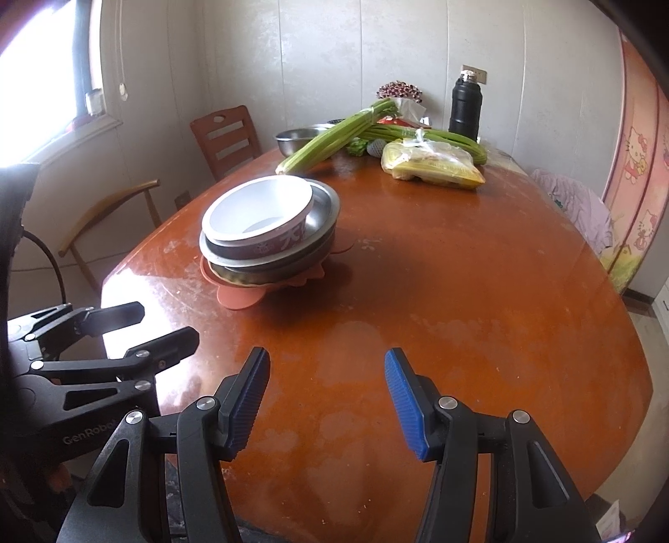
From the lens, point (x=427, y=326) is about 22 centimeters away.
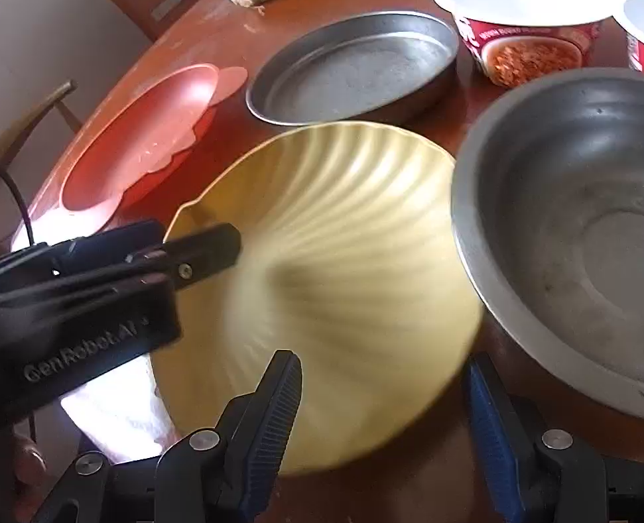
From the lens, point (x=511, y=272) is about 12 centimeters away.
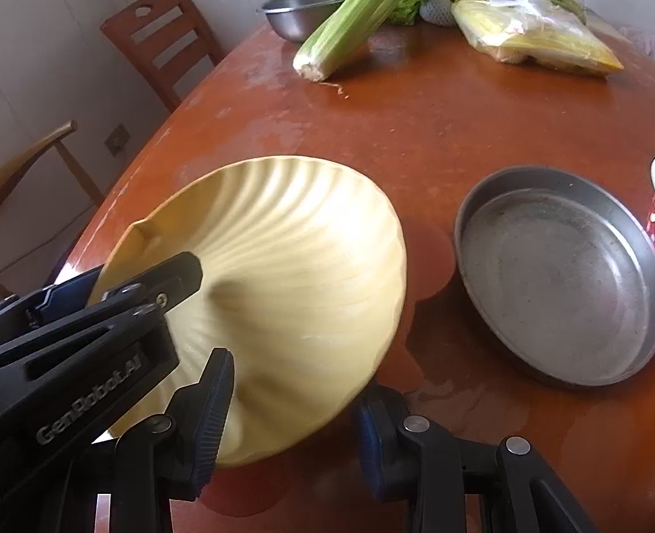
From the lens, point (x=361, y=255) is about 13 centimeters away.
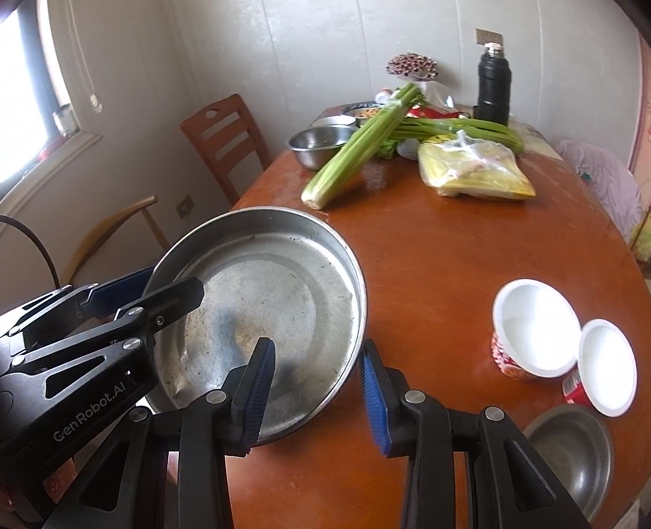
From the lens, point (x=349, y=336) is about 12 centimeters away.
